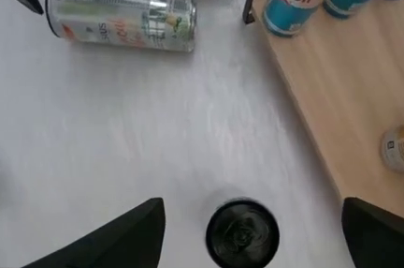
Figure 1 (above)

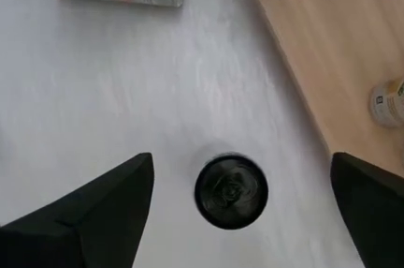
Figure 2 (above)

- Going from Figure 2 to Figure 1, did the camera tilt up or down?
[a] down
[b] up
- [b]
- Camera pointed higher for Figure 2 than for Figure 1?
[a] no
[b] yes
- [a]
